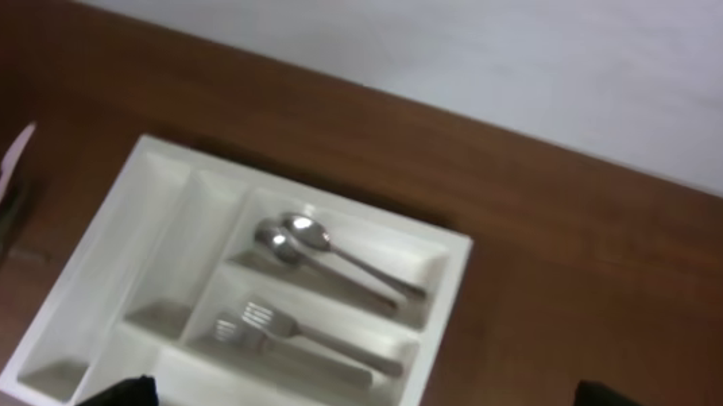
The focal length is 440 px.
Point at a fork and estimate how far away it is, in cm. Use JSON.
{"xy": [238, 335], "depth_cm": 51.2}
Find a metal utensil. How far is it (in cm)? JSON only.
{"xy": [306, 229], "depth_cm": 52.8}
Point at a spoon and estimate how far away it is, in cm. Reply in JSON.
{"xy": [277, 247], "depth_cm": 51.8}
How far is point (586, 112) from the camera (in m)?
0.499
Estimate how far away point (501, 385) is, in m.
0.476
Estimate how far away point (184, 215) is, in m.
0.541
